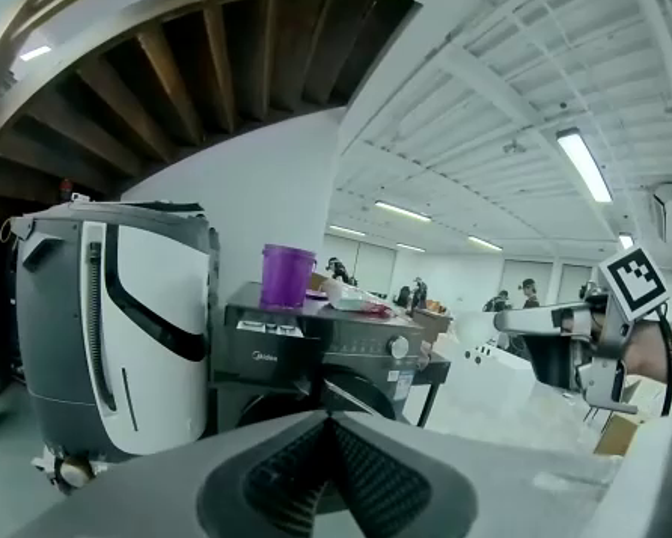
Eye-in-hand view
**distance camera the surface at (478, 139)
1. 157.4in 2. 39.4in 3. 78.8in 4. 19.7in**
3

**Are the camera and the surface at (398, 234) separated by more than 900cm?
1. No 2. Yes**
1

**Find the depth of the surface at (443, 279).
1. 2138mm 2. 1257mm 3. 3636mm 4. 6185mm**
4

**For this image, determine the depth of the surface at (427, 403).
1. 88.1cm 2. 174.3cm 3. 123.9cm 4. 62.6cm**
3

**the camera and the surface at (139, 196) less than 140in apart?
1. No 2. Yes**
2

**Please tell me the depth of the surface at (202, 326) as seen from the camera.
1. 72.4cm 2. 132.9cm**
1

